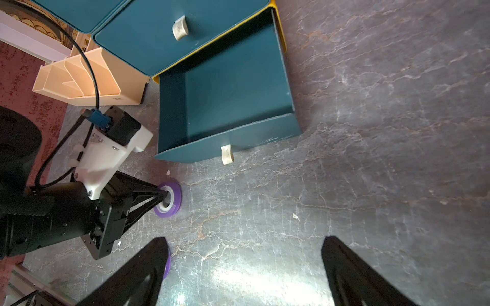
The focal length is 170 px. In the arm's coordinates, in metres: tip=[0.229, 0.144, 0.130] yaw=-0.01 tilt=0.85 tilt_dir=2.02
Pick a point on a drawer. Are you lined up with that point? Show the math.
Drawer: pixel (227, 99)
Going straight down, the gripper lands at: (289, 224)
Gap right in the picture ≈ -0.084 m
Gap up in the picture ≈ 0.168 m
Picture right, in the arm's axes = (cos(yaw), sin(yaw)) = (cos(-0.01), sin(-0.01)) = (1.000, -0.010)
Picture up, in the arm's axes = (-sin(yaw), cos(yaw)) = (0.010, 1.000)
Move = gap right × picture right + gap up × picture up = -0.084 × (1.000, -0.010) + 0.168 × (0.010, 1.000) = (-0.082, 0.169) m
Goal = tip + move = (0.229, 0.144) + (-0.082, 0.169) = (0.147, 0.313) m
Distance to move = √((-0.082)² + 0.169²) = 0.188 m
Lined up (within 0.02 m)? 0.188 ≥ 0.02, so no
